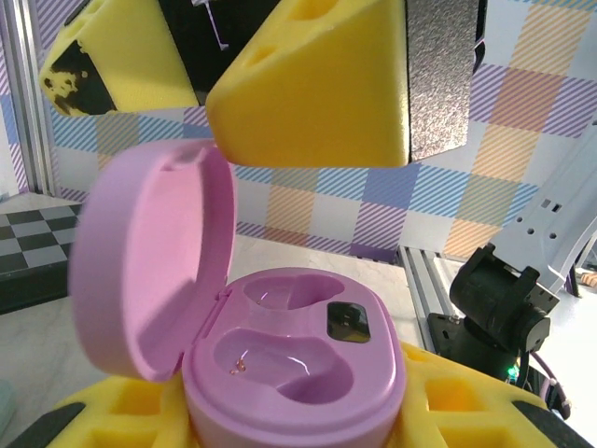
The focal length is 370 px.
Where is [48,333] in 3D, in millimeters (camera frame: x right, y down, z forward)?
(-262, 116, 389)

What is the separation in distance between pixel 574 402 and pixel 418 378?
0.49 m

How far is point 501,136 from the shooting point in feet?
2.01

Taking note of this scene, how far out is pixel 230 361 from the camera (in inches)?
2.51

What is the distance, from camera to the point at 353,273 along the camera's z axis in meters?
0.59

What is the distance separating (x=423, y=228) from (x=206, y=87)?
0.60 meters

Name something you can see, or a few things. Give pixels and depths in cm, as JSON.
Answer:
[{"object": "lilac charging case", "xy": [297, 369], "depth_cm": 6.3}]

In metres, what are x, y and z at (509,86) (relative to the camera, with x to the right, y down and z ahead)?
(0.348, -0.223, 0.583)

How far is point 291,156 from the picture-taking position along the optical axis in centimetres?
7.0

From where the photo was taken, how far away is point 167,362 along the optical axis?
6.1 centimetres

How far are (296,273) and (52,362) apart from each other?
376 millimetres

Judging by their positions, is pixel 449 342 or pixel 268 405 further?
pixel 449 342

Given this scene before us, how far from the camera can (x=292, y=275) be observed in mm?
92

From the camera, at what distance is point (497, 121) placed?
23.84 inches

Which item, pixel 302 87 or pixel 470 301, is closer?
pixel 302 87

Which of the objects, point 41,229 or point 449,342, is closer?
point 449,342

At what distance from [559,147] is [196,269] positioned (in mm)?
717

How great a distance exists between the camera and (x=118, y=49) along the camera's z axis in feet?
0.45
